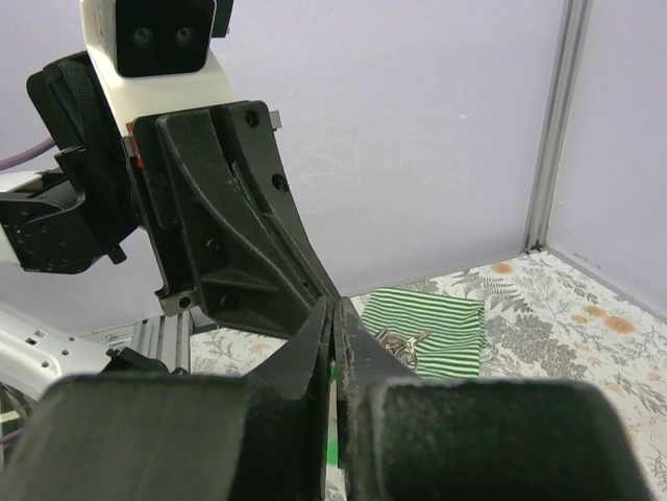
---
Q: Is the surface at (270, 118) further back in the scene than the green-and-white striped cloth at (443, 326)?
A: no
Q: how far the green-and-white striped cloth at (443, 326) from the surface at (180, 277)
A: around 494 mm
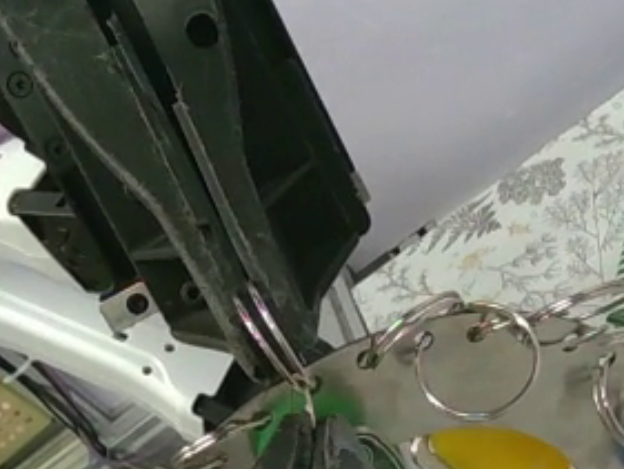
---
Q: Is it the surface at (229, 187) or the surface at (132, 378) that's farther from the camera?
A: the surface at (132, 378)
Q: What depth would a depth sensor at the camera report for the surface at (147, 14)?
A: around 196 mm
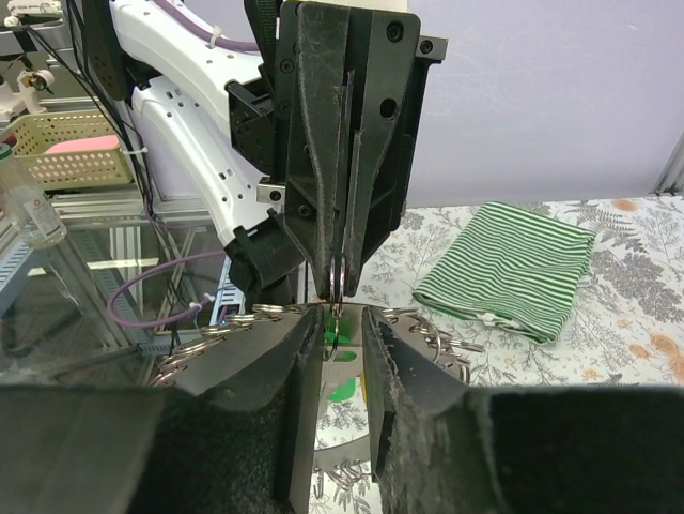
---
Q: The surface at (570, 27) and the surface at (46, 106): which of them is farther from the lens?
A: the surface at (46, 106)
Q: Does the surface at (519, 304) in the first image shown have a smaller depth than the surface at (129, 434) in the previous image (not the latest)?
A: yes
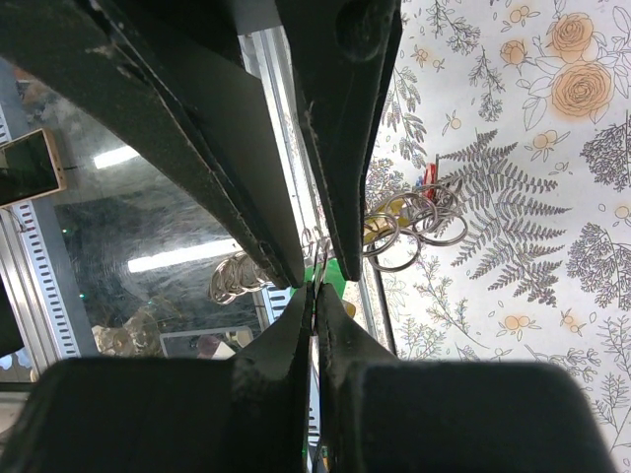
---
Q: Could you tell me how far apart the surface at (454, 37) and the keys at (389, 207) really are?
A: around 148 mm
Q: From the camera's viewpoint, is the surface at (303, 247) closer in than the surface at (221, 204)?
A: no
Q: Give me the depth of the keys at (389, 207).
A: around 353 mm
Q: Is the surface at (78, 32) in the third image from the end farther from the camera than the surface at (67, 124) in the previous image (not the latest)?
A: no
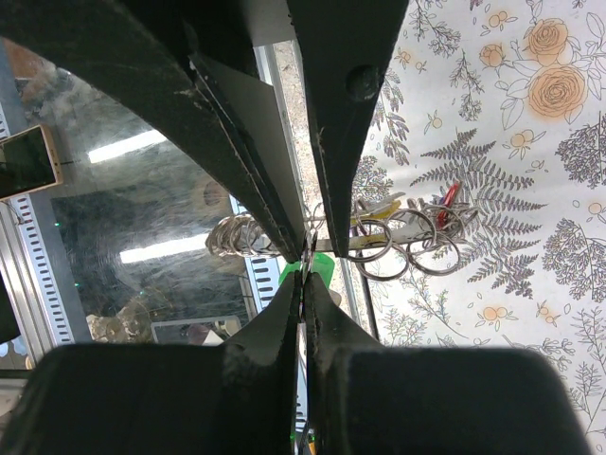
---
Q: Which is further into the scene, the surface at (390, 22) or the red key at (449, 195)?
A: the red key at (449, 195)
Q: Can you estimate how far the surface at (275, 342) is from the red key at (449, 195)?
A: around 282 mm
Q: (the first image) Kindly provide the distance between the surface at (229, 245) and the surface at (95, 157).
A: around 115 mm
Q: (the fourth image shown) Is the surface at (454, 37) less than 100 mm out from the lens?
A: no
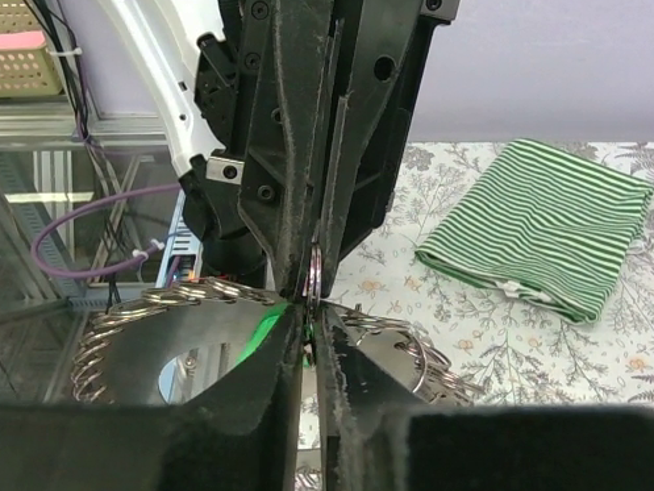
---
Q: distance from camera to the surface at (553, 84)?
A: around 756 mm
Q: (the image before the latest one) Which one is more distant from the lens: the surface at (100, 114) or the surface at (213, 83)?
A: the surface at (100, 114)
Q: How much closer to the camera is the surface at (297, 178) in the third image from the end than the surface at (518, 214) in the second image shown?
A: 310 mm
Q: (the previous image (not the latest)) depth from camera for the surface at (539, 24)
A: around 284 mm
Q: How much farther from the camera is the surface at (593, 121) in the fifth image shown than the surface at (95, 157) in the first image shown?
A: 47 mm
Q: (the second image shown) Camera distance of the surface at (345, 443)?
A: around 125 mm
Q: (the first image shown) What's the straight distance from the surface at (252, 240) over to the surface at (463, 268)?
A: around 684 mm
